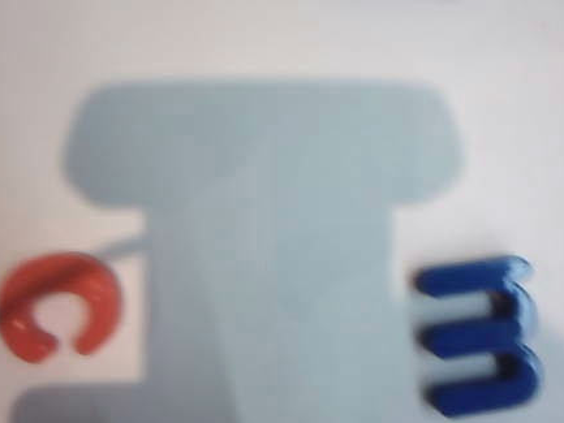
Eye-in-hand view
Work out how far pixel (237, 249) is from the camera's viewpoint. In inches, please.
The camera is 5.0 inches from pixel (237, 249).

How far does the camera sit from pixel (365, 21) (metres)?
Looks like 0.130 metres.

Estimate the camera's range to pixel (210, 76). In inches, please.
Estimated at 5.0 inches.

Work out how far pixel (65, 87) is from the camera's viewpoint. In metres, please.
Estimated at 0.125 metres.

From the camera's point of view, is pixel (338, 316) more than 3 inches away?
Yep

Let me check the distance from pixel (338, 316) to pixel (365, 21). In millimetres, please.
Best guess: 65 millimetres.

